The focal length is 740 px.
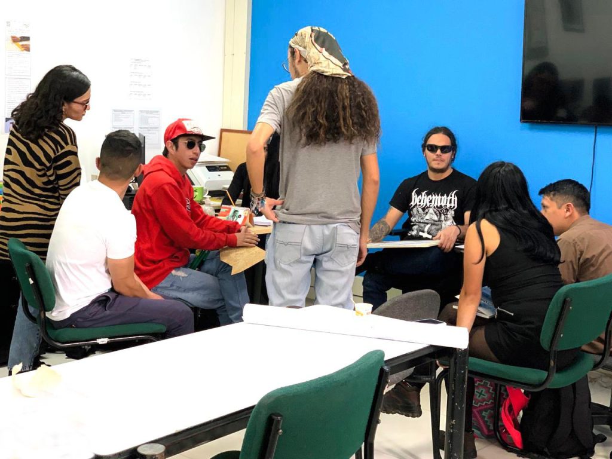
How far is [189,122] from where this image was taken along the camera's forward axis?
3.66 meters

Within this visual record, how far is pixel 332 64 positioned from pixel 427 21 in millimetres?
2380

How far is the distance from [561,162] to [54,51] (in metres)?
3.28

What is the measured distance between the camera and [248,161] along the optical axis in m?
2.87

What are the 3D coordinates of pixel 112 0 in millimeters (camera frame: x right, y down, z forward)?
(-1350, -1596, 5184)

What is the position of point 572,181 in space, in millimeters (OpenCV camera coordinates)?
(1298, -235, 3631)

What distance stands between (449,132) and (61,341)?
2517 millimetres

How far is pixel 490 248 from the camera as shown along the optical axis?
2951 millimetres

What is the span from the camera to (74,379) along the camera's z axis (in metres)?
1.74

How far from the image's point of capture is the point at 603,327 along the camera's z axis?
289 cm

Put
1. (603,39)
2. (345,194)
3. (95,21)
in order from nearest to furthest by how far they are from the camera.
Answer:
(345,194) < (603,39) < (95,21)

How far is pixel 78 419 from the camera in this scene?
1.52m

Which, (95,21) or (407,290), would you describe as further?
(95,21)

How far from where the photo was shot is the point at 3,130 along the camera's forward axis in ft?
15.3

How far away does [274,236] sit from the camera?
9.72ft

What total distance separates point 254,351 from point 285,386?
0.60 m

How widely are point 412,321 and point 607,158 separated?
2447 mm

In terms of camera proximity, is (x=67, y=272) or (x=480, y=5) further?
(x=480, y=5)

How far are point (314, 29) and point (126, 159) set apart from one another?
90 cm

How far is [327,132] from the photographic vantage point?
9.18 ft

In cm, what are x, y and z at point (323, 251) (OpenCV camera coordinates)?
(7, 9, 294)

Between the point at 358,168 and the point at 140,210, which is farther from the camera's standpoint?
the point at 140,210

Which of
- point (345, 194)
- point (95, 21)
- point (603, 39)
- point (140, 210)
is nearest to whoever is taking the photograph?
point (345, 194)
